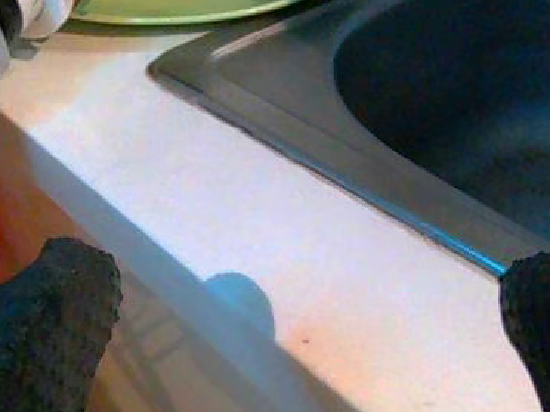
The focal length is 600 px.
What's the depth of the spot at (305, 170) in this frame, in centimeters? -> Roughly 22.6 cm
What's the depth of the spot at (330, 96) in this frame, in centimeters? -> Roughly 26.6 cm
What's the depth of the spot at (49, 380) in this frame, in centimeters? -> Roughly 7.4 cm
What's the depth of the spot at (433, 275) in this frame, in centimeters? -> Roughly 18.6 cm
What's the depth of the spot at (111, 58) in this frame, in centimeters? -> Roughly 29.2 cm
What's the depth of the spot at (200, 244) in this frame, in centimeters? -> Roughly 19.9 cm
